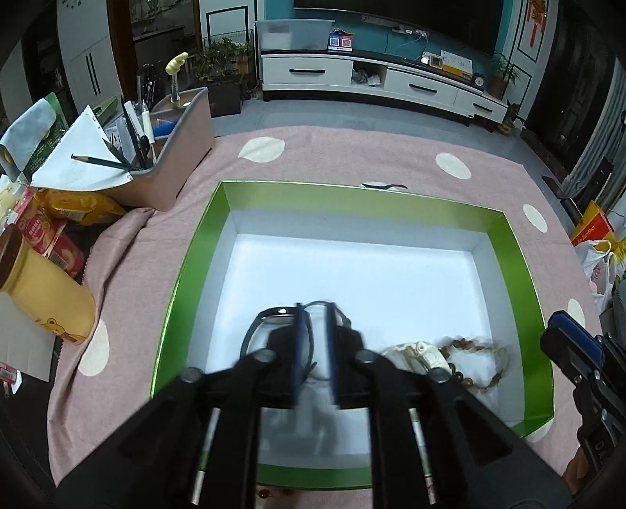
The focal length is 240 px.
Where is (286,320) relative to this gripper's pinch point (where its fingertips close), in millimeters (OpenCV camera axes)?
(-21, 22, 52)

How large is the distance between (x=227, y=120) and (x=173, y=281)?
145.0 centimetres

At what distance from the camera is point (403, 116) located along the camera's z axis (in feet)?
4.827

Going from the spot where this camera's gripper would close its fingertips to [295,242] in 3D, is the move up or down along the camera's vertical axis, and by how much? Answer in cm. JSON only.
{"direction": "up", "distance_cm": 4.0}

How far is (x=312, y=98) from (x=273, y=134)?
1441 mm

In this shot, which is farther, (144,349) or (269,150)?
(269,150)

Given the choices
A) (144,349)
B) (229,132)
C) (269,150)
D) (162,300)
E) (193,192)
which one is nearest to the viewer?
(144,349)

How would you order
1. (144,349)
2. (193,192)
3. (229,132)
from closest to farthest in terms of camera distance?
1. (144,349)
2. (193,192)
3. (229,132)

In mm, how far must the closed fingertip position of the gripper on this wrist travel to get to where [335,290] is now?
88

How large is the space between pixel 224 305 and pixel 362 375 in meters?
0.161

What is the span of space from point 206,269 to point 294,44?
1647mm

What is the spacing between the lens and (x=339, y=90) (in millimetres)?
1408

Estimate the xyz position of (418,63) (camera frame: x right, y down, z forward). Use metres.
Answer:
(0.810, -1.417, 1.309)

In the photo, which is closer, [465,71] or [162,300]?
[162,300]

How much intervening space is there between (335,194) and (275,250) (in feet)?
0.276

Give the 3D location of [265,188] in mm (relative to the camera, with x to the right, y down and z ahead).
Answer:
(-40, -50, 193)

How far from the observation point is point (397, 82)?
1325 millimetres

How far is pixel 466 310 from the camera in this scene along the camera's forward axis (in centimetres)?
20.5

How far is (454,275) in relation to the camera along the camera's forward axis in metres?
0.228

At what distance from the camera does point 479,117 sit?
158.7 centimetres

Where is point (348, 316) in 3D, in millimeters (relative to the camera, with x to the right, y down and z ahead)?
(30, 59, 202)

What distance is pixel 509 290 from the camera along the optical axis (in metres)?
0.171

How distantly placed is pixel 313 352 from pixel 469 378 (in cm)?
14.8

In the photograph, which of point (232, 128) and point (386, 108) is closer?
point (232, 128)

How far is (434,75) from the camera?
1.232m

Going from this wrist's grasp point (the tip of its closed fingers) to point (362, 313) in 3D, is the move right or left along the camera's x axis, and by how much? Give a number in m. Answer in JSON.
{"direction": "right", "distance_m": 0.044}

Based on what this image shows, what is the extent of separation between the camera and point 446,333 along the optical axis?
0.629 feet
